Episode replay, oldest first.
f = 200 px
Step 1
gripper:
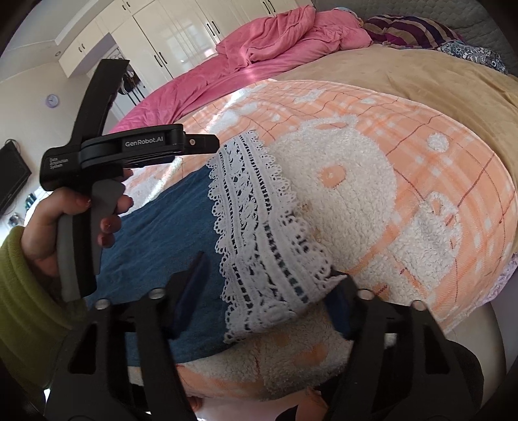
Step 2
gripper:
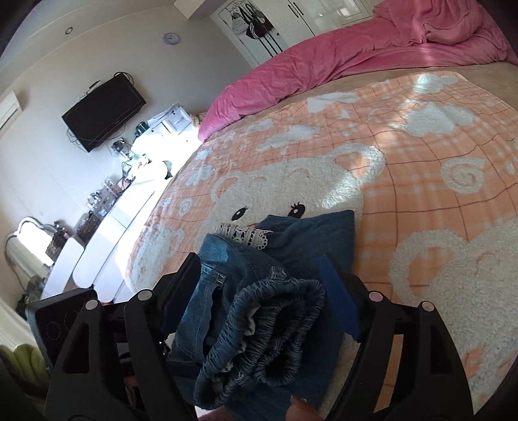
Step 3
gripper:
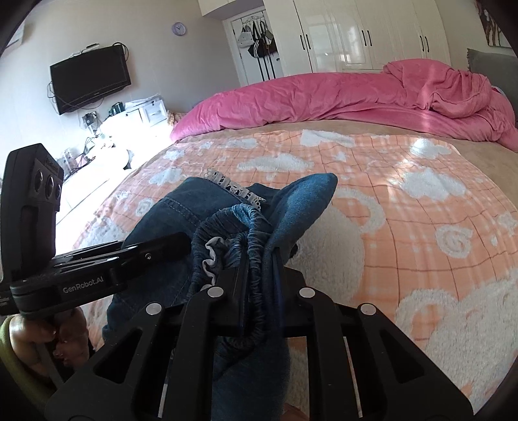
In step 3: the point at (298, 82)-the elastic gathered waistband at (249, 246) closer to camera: The elastic gathered waistband at (249, 246).
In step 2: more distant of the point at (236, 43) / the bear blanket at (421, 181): The point at (236, 43).
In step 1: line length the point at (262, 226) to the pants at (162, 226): 5 inches.
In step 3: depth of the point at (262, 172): 16 inches.
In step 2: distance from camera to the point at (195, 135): 68 inches.
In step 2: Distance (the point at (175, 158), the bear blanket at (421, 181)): 68 inches.
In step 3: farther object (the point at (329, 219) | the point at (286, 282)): The point at (329, 219).
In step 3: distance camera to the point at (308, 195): 6 inches.
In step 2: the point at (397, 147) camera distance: 9 inches.
